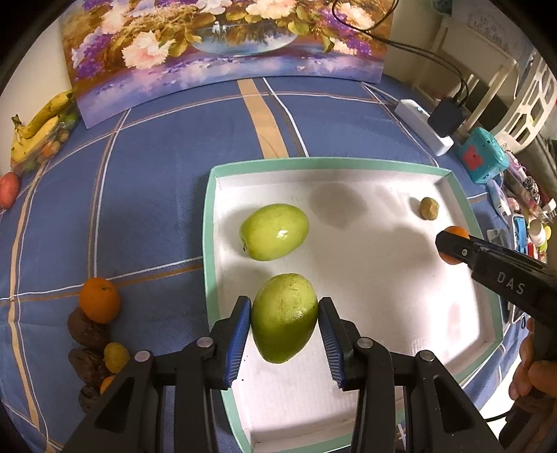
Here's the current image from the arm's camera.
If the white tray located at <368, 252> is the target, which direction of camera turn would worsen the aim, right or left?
Left
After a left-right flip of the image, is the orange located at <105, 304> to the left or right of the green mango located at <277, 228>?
Right
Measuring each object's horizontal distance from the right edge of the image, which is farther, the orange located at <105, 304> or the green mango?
The orange
